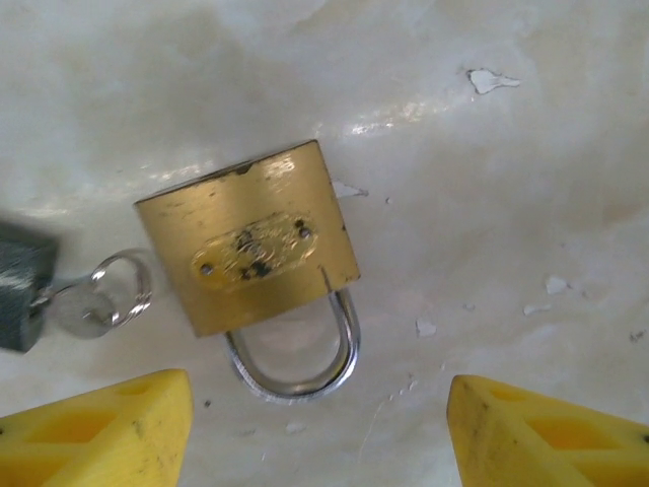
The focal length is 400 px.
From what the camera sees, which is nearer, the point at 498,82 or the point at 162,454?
the point at 162,454

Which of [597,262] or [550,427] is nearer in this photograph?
[550,427]

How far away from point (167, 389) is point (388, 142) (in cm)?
8.5

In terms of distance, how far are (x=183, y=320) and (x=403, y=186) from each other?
0.077m

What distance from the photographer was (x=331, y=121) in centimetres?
11.1

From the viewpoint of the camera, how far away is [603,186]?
12.9cm

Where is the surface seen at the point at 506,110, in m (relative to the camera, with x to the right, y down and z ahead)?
(0.056, -0.041, 0.117)

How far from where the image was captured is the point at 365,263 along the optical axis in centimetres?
12.3

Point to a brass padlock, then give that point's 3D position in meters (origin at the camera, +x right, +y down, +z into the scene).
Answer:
[248, 238], at (-0.017, -0.002, 0.099)

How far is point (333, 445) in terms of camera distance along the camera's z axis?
0.453 feet

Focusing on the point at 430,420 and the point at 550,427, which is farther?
the point at 430,420

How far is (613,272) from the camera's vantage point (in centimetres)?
13.8

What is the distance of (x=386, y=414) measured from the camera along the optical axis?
0.454ft

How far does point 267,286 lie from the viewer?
10.2 centimetres

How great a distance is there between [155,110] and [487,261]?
108mm

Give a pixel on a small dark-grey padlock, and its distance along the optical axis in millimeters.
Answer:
[20, 289], 97 millimeters

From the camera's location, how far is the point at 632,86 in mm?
122

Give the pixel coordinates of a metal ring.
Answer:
(120, 289)

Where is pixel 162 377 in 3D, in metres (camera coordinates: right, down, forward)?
(-0.033, 0.028, 0.085)

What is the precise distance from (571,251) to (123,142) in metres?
0.143
